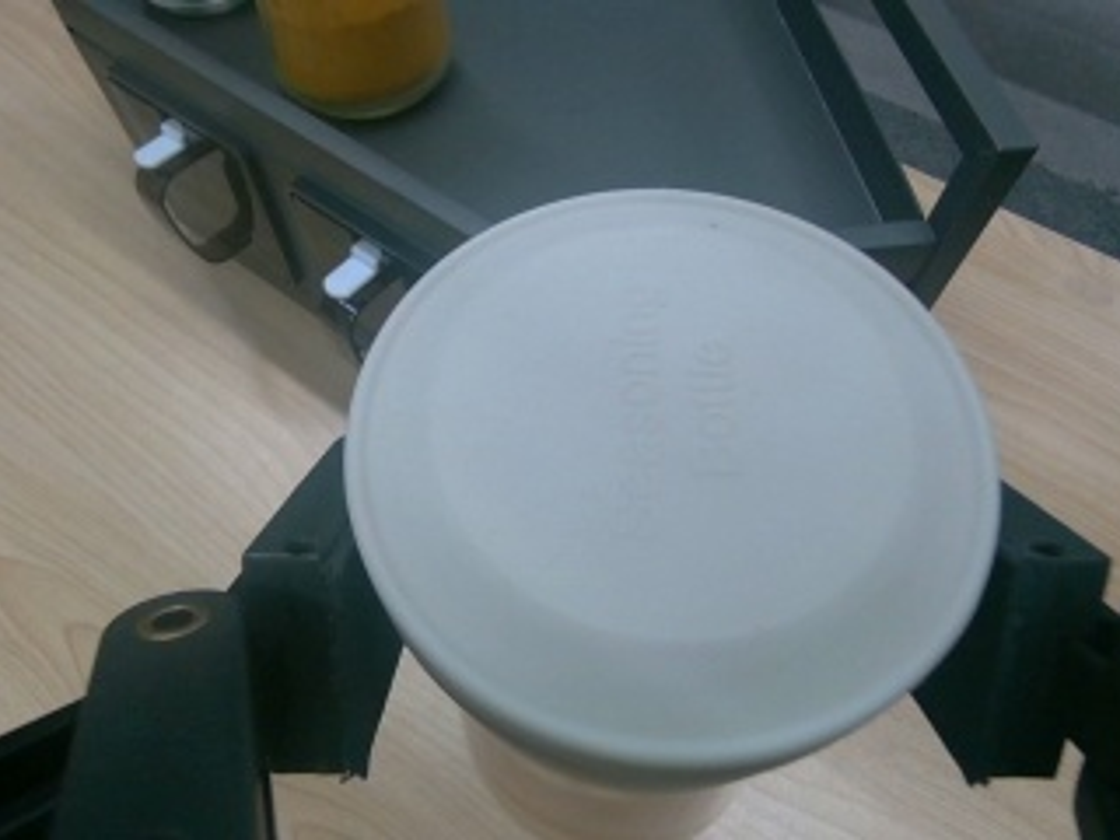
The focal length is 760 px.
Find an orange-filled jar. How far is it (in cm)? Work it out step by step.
Location: (358, 47)
Opposite edges: (274, 59), (446, 59)
Span in the image = 446 - 274 = 172 px
Actual span ≈ 5.6 cm
Distance = focal length · actual span / span in the image = 760 · 5.6 / 172 = 24.7 cm
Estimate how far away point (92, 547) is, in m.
0.301
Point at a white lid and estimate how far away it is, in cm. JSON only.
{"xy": [750, 446], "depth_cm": 6.7}
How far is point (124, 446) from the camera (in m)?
0.325
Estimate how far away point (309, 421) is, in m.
0.334
